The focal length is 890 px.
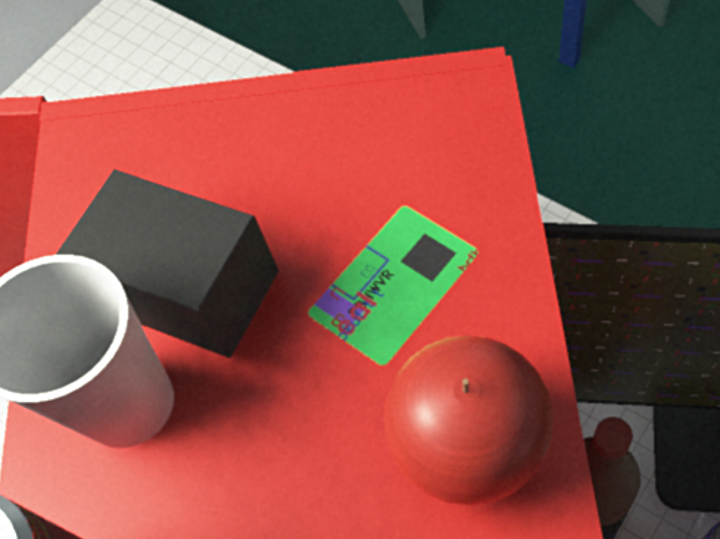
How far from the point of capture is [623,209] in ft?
6.717

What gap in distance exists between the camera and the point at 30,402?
14.86 inches

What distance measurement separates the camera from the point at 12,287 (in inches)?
16.19

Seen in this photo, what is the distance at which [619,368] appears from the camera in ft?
2.672

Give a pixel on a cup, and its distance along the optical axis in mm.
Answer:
(61, 343), 448 mm

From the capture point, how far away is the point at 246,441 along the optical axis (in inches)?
17.83

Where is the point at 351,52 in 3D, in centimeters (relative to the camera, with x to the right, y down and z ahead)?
(-1.9, -57.2, 239.6)

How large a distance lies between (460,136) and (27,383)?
0.272 meters

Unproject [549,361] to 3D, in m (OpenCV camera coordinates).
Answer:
(0.099, 0.048, 0.451)

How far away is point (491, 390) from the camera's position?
37.3 centimetres

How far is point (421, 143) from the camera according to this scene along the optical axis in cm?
53.1

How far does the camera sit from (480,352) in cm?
38.6
